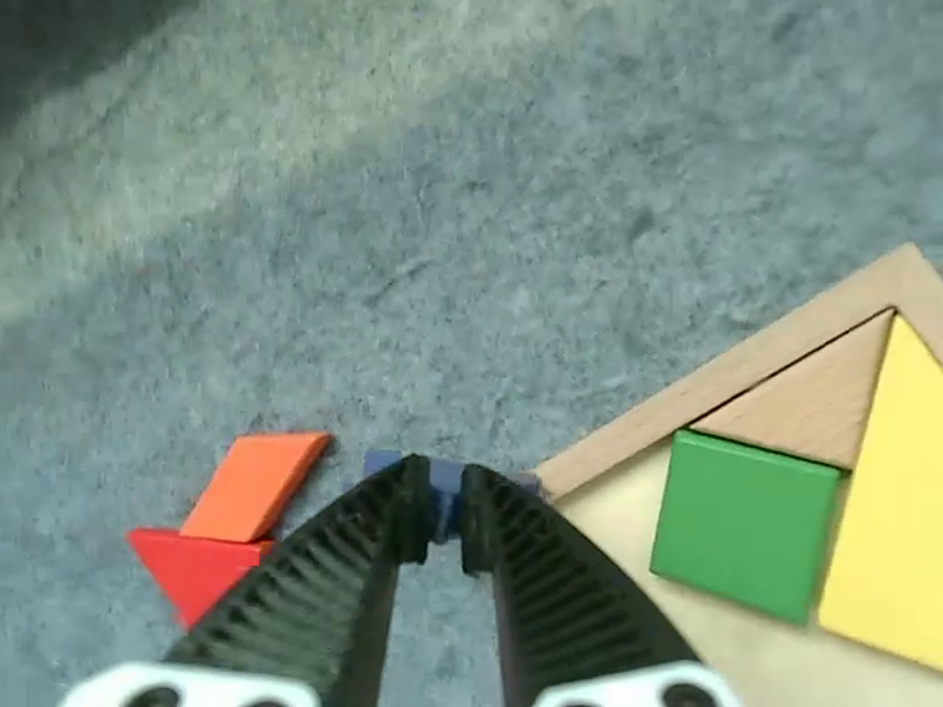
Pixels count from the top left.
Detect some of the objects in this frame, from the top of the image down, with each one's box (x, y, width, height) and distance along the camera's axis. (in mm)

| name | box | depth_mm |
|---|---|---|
| wooden triangle block | [691, 311, 202, 159] | 143 |
| yellow triangle block | [818, 317, 125, 353] | 138 |
| green square block | [650, 430, 190, 193] | 149 |
| wooden triangle block | [180, 432, 150, 110] | 222 |
| red triangle block | [128, 529, 146, 100] | 234 |

